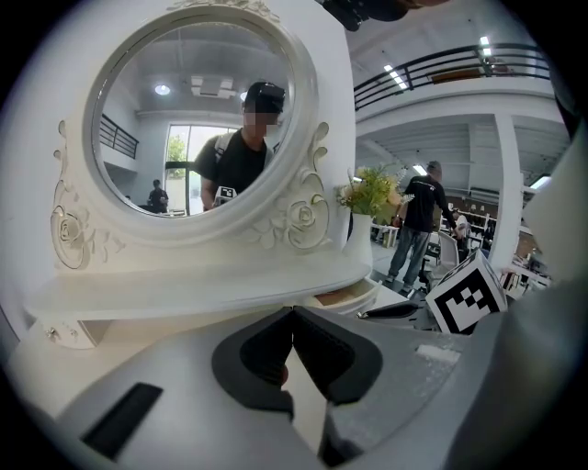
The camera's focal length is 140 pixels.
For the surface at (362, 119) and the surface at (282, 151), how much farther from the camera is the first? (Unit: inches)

63.8 inches.

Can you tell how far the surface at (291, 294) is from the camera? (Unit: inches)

7.4 inches.

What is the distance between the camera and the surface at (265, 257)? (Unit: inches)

11.4 inches.

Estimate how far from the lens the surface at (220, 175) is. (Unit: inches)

9.0 inches.

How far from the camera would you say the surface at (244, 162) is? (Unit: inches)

9.4 inches.

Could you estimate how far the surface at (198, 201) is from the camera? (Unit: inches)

8.7 inches.

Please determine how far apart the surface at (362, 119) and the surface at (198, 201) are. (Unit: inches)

114.5 inches.

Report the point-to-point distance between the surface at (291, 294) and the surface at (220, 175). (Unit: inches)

9.4 inches.

